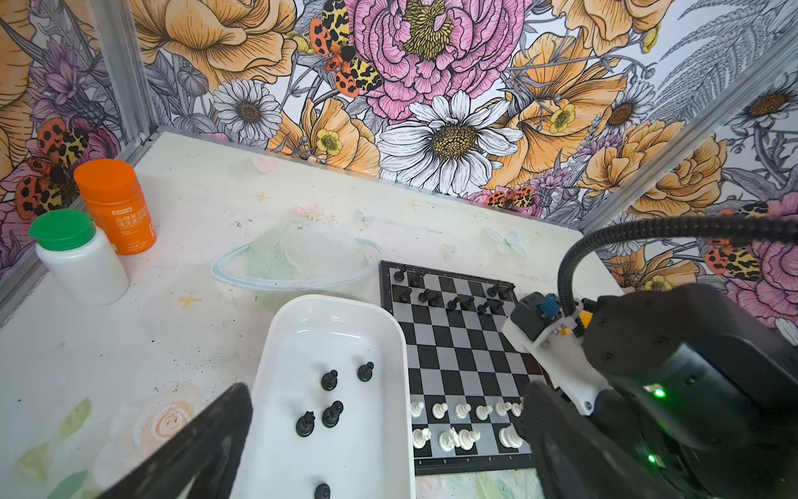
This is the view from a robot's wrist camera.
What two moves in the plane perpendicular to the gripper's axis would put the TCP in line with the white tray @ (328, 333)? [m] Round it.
Left 0.08 meters and down 0.20 meters

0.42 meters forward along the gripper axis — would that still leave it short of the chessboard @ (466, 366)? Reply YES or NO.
NO

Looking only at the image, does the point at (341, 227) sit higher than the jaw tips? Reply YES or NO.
YES

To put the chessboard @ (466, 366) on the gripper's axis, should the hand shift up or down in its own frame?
Down

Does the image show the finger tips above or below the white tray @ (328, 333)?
Below

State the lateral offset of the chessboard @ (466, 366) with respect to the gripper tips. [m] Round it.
Right 0.12 meters

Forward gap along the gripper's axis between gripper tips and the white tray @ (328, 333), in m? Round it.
About 0.24 meters

